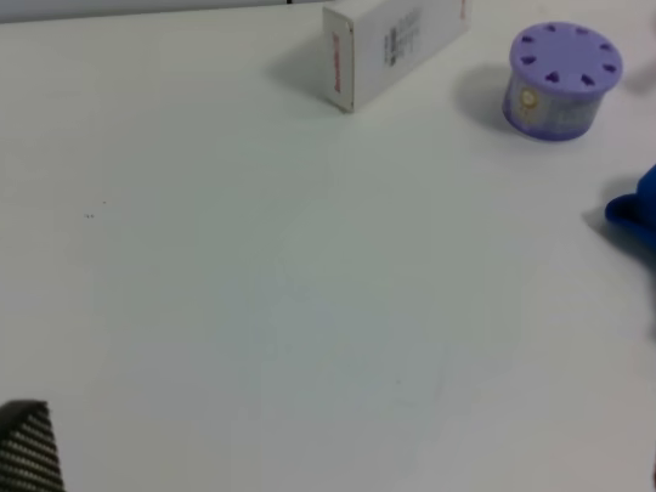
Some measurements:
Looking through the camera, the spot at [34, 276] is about 43.9 cm away.
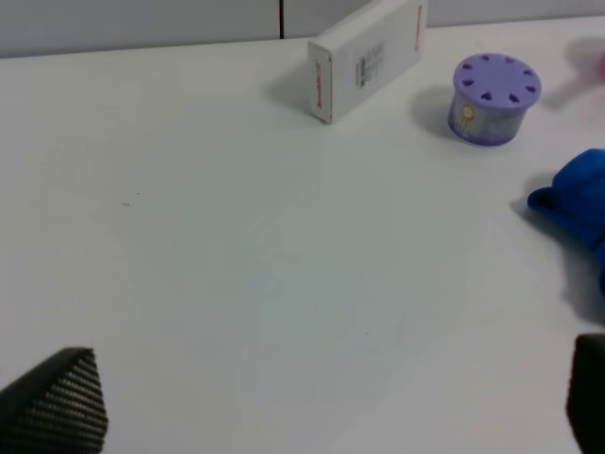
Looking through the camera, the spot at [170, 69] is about 59.7 cm away.
